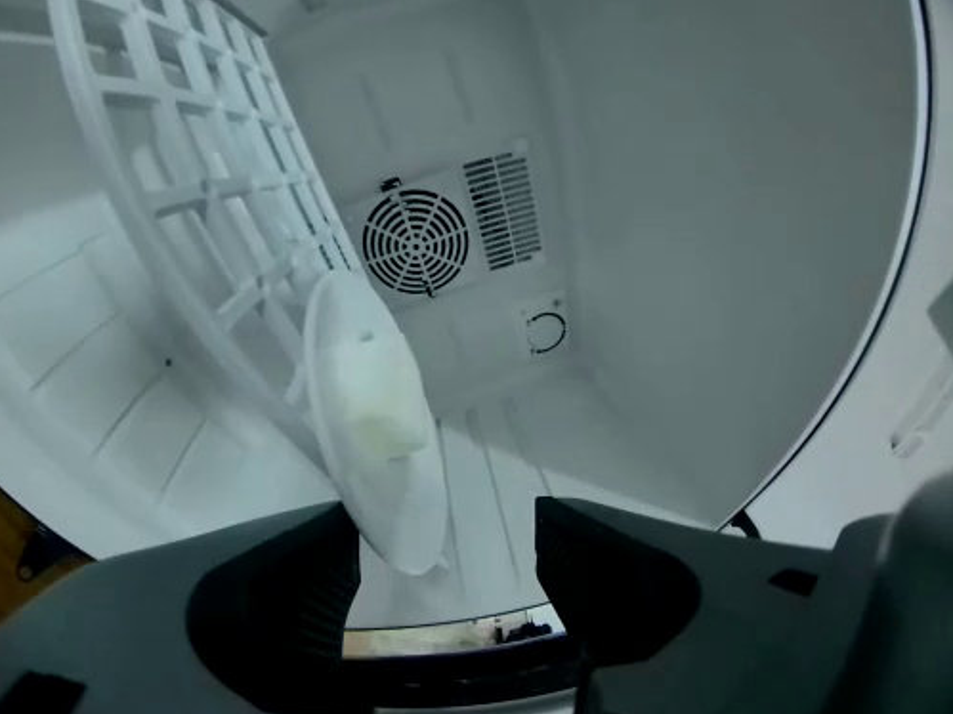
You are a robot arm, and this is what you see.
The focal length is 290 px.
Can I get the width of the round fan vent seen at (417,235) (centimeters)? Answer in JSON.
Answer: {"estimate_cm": 9.2}
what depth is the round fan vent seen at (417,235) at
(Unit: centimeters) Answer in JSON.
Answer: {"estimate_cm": 23.2}
